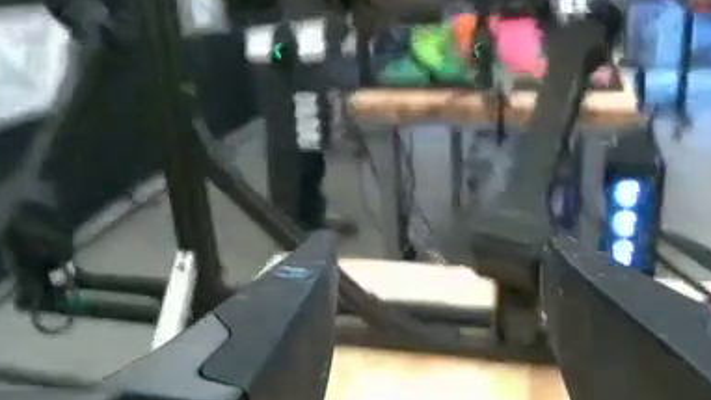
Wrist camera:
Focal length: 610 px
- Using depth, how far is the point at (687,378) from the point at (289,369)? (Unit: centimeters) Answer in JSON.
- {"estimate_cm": 4.4}
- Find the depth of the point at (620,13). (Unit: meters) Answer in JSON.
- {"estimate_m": 0.591}
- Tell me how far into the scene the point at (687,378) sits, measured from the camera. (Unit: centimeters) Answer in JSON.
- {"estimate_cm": 6.4}
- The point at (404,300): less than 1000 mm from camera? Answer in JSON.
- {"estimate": true}
